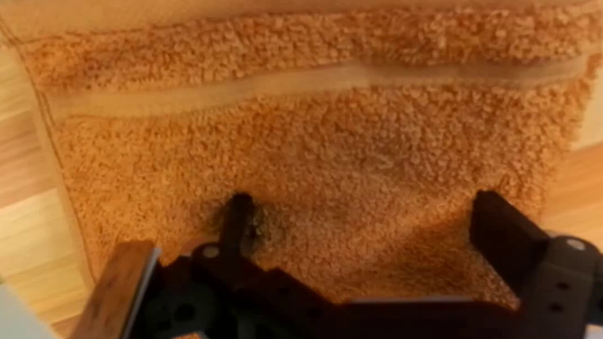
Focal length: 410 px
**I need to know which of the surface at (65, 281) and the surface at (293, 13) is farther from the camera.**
the surface at (65, 281)

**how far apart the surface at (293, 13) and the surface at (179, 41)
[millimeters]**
37 millimetres

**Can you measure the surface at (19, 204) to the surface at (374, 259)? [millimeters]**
144 millimetres

